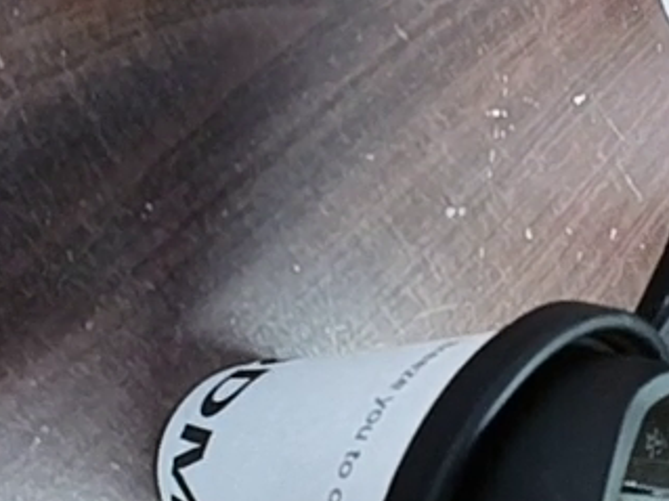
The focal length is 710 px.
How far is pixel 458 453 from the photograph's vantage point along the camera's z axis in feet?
0.31

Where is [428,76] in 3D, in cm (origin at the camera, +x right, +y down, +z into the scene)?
(3.4, -6.3, 24.8)

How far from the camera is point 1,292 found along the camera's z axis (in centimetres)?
16.0

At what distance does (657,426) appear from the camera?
0.352 feet

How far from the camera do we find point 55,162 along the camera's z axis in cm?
16.9

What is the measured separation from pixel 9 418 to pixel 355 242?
0.12m

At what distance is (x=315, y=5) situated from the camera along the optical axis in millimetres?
220

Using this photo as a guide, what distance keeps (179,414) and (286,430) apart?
5.7 cm

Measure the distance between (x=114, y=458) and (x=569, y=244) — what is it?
8.03 inches

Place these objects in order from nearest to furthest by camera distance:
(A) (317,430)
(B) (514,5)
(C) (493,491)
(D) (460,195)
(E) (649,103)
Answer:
(C) (493,491), (A) (317,430), (D) (460,195), (B) (514,5), (E) (649,103)

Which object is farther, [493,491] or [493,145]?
[493,145]

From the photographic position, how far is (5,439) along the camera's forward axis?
0.517ft

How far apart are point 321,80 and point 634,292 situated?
19.4 centimetres

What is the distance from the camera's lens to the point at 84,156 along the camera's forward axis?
17.4cm

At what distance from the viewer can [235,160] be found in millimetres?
201

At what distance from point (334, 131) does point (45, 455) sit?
12.9 centimetres

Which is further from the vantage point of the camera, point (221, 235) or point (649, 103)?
point (649, 103)

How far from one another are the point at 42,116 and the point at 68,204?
2.3 cm

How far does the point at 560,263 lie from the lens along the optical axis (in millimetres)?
286

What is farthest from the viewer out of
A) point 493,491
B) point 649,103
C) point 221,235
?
point 649,103

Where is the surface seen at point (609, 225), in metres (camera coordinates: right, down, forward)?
(0.127, -0.010, 0.310)

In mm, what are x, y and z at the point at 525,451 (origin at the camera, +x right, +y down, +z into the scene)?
(26, 28, 92)

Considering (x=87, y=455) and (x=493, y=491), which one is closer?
(x=493, y=491)
